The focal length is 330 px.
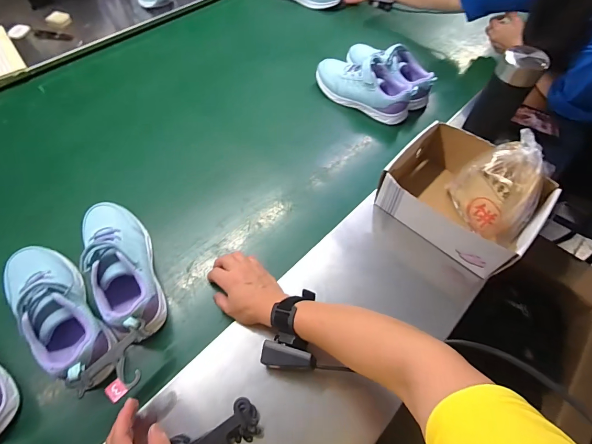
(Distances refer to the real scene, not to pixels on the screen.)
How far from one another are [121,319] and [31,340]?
0.11 meters

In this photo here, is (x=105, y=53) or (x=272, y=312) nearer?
(x=272, y=312)

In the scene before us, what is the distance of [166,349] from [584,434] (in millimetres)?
928

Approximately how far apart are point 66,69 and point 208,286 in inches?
26.97

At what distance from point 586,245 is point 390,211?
134.4 centimetres

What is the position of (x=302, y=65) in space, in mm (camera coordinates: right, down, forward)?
(18, -424, 907)

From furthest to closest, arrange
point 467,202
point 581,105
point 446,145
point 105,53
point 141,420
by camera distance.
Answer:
point 105,53 > point 581,105 > point 446,145 > point 467,202 > point 141,420

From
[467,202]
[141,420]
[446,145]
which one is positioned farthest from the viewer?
[446,145]

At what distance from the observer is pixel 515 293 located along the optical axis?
0.83 m

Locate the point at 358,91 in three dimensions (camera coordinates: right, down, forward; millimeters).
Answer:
(141, -293, 748)

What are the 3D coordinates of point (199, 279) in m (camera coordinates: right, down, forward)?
(-0.159, 0.096, 0.551)

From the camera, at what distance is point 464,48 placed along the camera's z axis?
0.95 m

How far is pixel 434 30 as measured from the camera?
1.00m

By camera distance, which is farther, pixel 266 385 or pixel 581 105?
pixel 581 105

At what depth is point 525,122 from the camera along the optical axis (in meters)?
0.72

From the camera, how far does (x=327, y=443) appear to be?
49.1cm

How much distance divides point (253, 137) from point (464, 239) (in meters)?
0.53

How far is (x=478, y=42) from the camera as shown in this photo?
950 millimetres

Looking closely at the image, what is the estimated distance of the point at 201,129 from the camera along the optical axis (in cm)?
82.1

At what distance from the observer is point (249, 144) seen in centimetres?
80.6

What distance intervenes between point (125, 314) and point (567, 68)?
3.082 ft

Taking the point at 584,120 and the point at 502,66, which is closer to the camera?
the point at 502,66

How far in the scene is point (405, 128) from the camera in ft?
2.57
